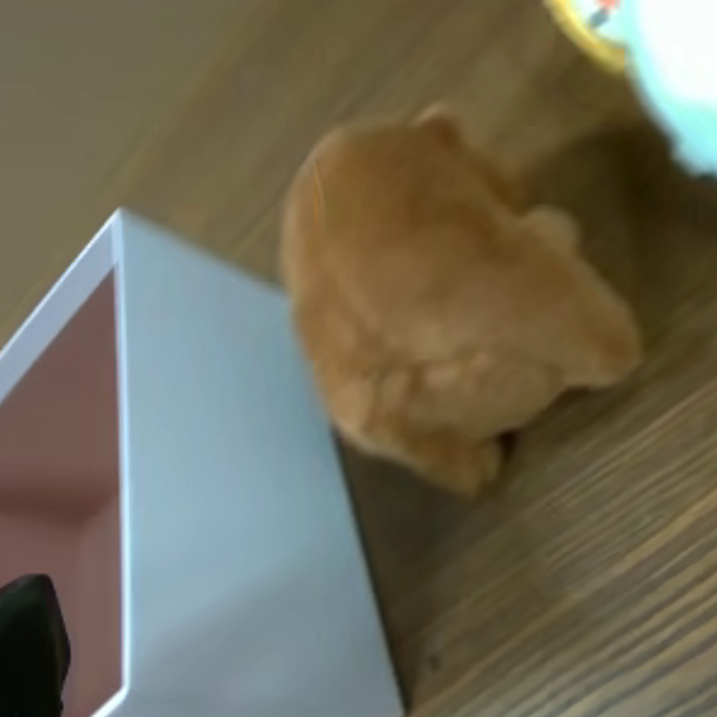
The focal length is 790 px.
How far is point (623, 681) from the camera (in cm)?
19.6
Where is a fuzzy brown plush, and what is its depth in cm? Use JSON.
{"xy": [460, 317], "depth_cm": 19.5}
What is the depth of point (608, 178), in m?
0.266
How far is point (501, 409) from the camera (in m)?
0.217
